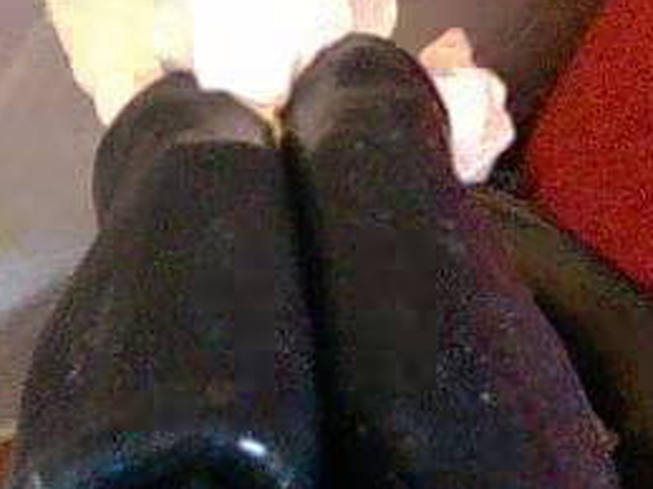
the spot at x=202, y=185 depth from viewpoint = 6.5 centimeters
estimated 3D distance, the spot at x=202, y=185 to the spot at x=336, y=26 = 3.6 centimeters
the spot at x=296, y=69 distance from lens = 9.1 centimeters
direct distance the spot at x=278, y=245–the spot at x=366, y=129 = 1.6 centimeters
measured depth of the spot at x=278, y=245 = 6.3 centimeters
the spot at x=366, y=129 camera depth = 7.6 centimeters
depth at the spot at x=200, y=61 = 8.8 centimeters
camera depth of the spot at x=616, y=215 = 40.1 centimeters
